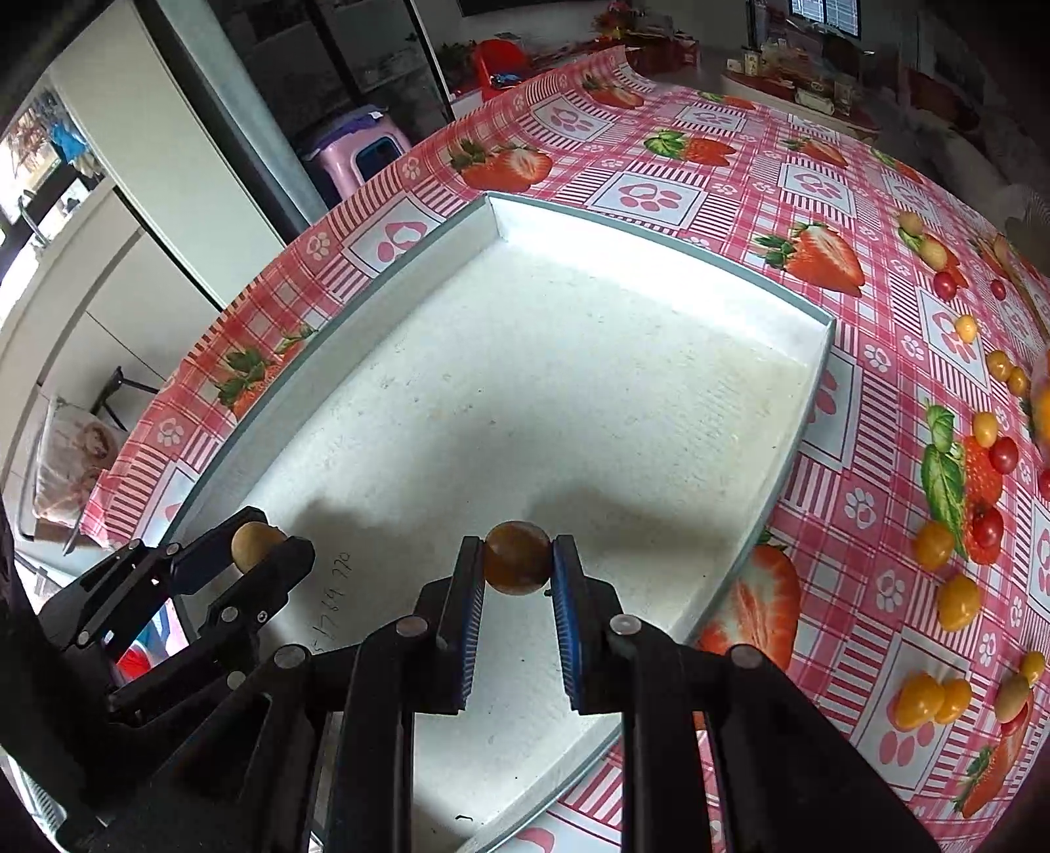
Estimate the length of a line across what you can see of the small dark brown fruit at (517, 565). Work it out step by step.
Actual size: about 2.2 cm
Opposite edges: (517, 521), (517, 595)
Size in pixels = 595 - 521 = 74 px
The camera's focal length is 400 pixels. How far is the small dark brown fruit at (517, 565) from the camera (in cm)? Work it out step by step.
Distance = focal length * actual size / size in pixels = 400 * 2.2 / 74 = 11.9 cm
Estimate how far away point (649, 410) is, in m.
0.164
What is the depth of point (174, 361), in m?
0.921
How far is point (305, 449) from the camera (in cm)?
19.7
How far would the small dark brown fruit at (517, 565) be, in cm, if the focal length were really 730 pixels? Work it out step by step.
Distance = focal length * actual size / size in pixels = 730 * 2.2 / 74 = 21.7 cm
